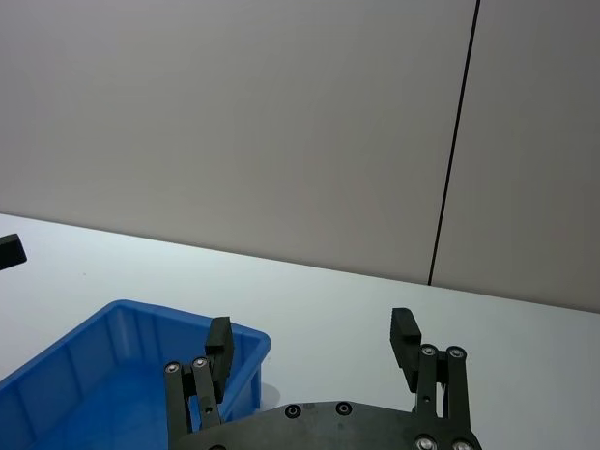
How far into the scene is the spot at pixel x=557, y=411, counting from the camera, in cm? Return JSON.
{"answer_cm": 36.0}

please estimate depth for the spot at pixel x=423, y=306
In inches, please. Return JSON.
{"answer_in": 20.3}

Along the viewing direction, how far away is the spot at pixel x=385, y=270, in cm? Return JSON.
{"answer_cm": 58.3}

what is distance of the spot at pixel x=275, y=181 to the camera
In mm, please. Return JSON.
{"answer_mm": 585}

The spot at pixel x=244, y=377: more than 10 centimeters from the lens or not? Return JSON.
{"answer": true}

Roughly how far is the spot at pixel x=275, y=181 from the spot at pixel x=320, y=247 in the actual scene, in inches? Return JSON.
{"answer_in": 4.9}

